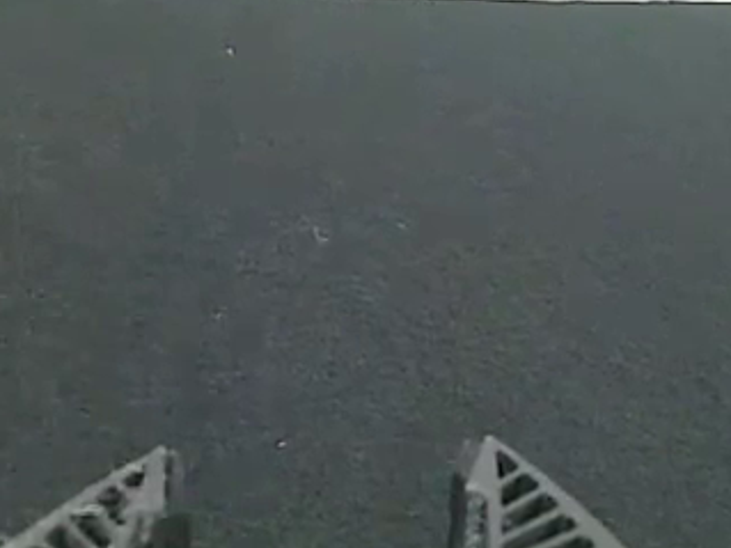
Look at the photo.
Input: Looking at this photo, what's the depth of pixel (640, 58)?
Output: around 373 mm
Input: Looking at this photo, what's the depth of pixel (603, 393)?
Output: around 256 mm
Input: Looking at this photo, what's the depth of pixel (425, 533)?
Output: around 220 mm
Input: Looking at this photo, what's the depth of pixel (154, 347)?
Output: around 245 mm
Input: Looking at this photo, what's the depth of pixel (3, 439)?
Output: around 220 mm
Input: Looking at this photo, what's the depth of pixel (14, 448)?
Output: around 219 mm
